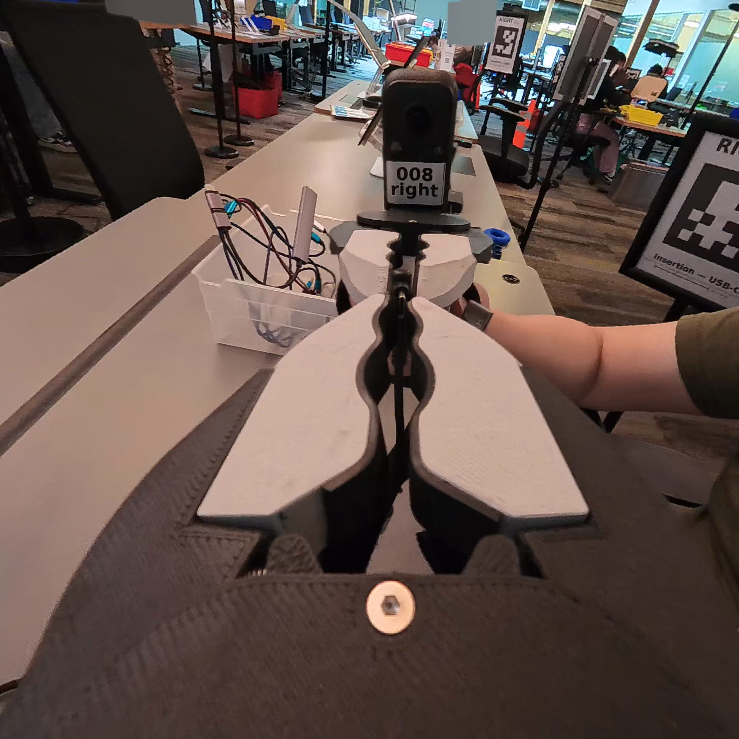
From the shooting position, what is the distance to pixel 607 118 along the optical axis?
11.632 ft

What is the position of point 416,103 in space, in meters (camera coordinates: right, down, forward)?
(0.029, -0.159, 0.220)

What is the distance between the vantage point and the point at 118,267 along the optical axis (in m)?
0.594

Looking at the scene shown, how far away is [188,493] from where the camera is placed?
0.073m

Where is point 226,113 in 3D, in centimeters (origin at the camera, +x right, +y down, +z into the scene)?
(-141.0, -259.8, 389.8)

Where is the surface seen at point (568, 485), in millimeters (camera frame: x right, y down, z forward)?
(34, 19, 68)

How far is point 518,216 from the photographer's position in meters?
2.885

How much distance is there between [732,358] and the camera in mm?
336

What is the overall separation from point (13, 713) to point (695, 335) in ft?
1.550

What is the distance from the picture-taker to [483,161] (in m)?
1.475

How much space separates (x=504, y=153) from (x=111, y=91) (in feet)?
5.961

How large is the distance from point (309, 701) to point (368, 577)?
0.013 meters

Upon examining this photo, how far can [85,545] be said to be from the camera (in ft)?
1.076

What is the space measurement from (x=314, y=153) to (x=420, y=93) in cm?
117.8

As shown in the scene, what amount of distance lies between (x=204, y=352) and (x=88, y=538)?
21.4 cm

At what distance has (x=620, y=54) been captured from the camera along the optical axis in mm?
3384

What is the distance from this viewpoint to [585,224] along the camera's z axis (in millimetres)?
3077
